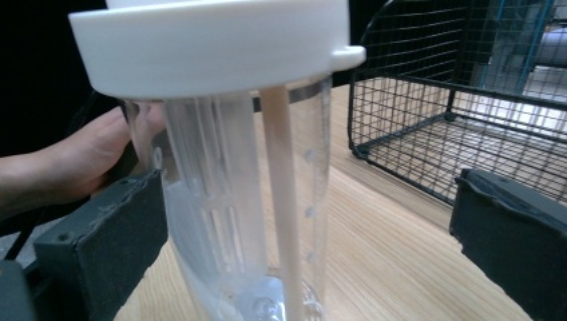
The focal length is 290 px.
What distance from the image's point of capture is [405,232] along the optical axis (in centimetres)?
22.8

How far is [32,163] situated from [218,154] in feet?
0.874

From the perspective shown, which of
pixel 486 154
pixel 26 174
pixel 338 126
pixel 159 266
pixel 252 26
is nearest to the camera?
pixel 252 26

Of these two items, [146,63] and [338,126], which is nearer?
[146,63]

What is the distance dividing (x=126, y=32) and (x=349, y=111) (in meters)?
0.276

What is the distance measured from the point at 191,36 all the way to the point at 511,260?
0.294 ft

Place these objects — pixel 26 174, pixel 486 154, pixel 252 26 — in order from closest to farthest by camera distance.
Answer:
pixel 252 26 → pixel 26 174 → pixel 486 154

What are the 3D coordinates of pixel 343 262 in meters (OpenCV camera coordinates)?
(0.042, 0.073, 0.205)

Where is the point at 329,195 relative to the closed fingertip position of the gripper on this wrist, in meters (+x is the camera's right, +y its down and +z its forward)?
(0.036, 0.027, 0.164)

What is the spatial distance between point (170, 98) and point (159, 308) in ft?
0.547

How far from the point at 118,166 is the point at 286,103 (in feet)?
0.860

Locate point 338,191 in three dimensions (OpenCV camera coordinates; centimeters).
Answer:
(5.4, 3.1, 28.1)

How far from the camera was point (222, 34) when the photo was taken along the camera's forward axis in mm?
63

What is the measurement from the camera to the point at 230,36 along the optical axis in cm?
6.3

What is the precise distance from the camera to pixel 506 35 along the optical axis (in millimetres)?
1429

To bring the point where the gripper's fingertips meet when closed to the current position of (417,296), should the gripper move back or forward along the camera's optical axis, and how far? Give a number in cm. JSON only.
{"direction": "forward", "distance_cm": 6.6}

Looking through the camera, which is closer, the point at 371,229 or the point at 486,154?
the point at 371,229

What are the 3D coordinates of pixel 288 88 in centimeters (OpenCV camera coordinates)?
(0.1, -1.9, 7.9)

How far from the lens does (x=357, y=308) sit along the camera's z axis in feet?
0.572

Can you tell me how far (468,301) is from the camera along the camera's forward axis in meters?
0.173

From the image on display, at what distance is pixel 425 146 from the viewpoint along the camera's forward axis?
0.349 metres

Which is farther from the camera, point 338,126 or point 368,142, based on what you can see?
point 338,126

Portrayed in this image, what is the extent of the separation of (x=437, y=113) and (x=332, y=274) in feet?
1.143

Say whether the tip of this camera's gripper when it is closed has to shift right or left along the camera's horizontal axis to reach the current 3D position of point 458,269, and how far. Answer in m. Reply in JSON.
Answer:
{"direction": "right", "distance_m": 0.108}

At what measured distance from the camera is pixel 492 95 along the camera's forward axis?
0.195 meters

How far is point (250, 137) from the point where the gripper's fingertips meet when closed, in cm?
3.8

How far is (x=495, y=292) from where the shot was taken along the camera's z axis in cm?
17.7
